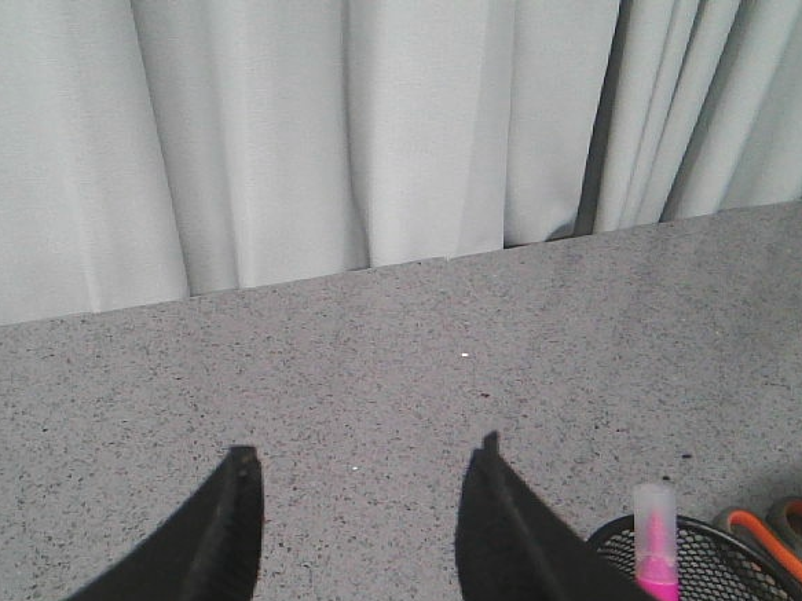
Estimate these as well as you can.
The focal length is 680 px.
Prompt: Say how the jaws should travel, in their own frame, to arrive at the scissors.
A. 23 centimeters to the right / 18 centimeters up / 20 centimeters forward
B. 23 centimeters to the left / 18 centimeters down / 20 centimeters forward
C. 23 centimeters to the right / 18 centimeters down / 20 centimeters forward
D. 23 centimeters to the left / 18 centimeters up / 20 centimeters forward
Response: C.

